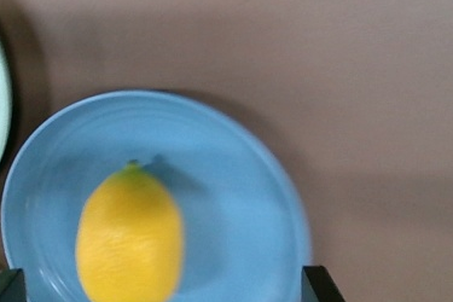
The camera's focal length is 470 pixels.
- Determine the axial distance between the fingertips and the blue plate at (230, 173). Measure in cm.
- 12.3 cm
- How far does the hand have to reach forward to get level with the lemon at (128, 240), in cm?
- 9.1 cm
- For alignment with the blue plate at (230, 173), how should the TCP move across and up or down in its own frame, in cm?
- 3.3 cm right, 0.3 cm up
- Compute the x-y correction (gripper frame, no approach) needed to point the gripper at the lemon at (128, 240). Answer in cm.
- 2.6 cm left, 2.7 cm down
